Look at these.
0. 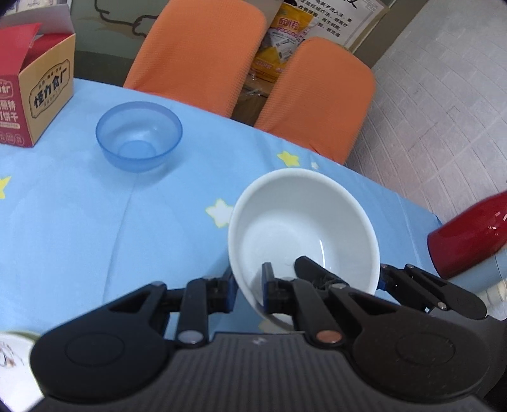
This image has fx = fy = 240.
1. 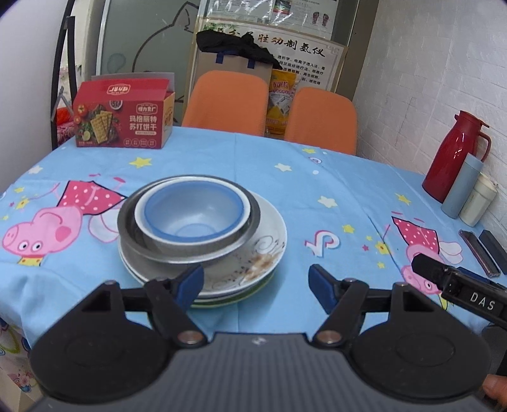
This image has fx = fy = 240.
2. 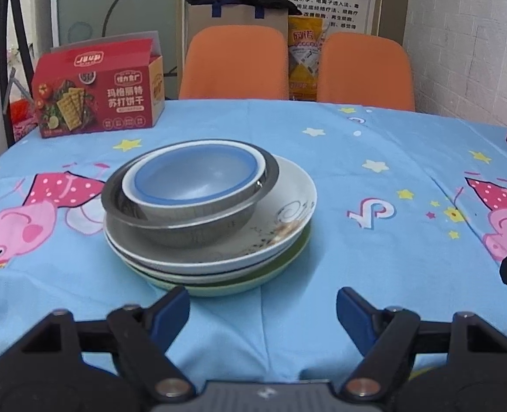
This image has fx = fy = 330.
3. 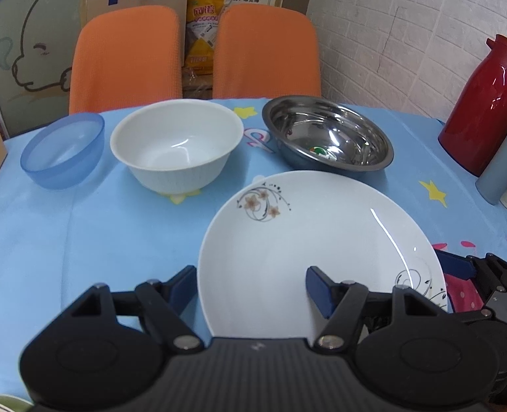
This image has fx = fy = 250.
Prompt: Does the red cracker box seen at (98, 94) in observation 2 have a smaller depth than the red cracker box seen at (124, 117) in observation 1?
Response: no

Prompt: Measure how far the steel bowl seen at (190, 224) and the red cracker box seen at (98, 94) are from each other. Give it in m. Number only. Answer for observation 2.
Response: 0.400

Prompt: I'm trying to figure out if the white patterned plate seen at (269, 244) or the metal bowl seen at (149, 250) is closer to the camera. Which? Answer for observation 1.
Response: metal bowl

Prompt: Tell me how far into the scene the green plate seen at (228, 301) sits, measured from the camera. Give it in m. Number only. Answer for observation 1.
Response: 0.195

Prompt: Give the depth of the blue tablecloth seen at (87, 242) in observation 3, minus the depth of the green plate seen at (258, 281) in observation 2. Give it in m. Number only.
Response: -0.063

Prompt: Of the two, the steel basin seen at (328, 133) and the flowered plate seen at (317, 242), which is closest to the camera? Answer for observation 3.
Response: flowered plate

